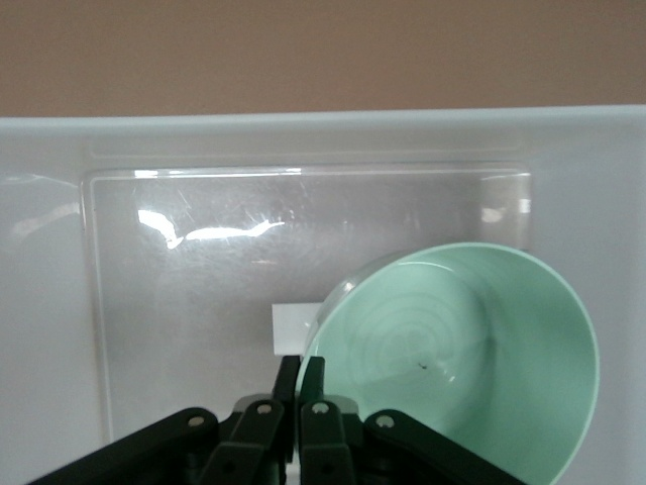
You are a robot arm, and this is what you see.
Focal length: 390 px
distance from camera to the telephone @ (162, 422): Not found
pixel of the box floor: (189, 300)
